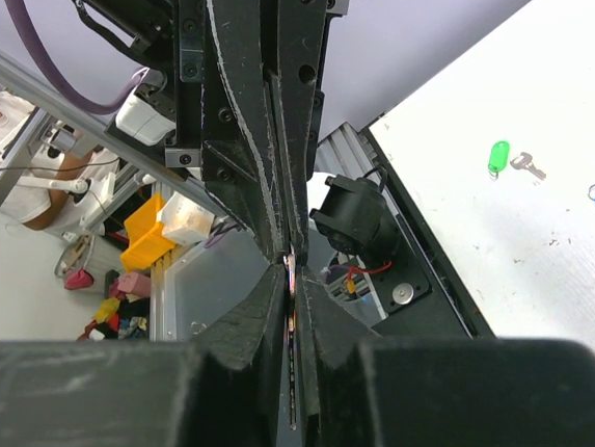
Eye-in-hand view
- distance camera to the spot at (330, 81) (meters): 0.714
- the spot at (303, 270) distance to camera (meters): 0.135
- the spot at (459, 262) depth value (meters): 0.515
